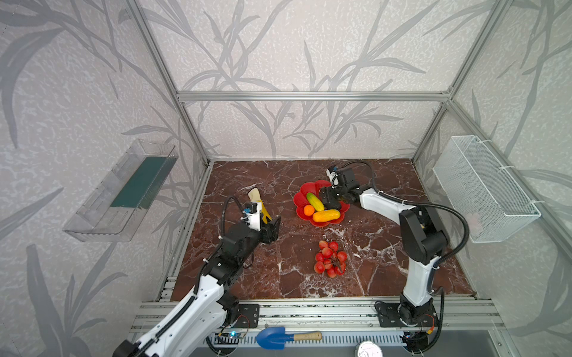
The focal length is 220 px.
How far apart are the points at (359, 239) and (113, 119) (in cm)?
97.4
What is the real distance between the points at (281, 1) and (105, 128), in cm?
67.7
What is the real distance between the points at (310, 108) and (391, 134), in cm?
46.8
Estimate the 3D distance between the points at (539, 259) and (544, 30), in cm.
65.4
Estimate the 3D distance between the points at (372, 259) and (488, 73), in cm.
82.0
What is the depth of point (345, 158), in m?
1.263
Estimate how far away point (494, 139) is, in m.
0.777
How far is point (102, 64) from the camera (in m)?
0.629
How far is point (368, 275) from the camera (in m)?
0.846
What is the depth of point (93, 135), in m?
0.602
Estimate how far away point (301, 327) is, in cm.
74.1
